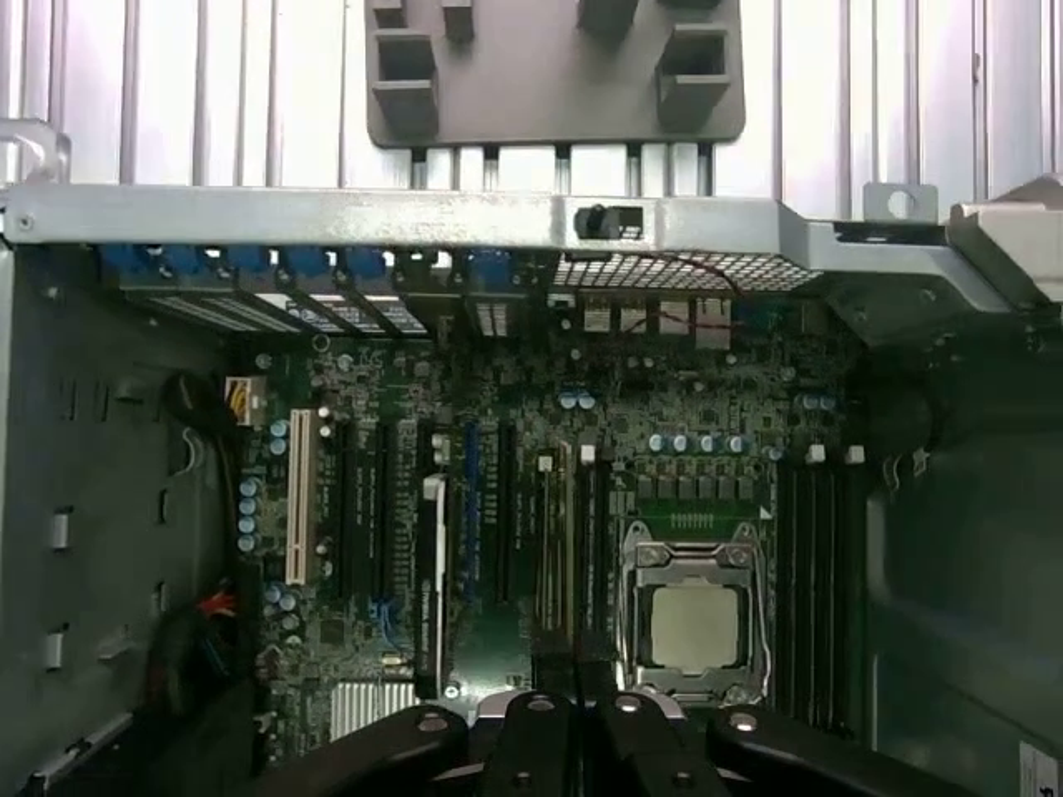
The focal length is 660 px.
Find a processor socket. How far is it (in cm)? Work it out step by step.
Pixel: (696, 623)
Opposite edges: (695, 703), (698, 543)
Size in the image = sqrt((698 - 695)^2 + (703 - 543)^2) = 160 px
Real size: about 8.0 cm
Distance from the camera = focal length * real size / size in the image = 660 * 8.0 / 160 = 33.0 cm
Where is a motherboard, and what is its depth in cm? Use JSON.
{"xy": [500, 500], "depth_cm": 32.6}
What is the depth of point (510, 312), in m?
0.263
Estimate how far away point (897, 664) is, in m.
0.313
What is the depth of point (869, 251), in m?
0.208
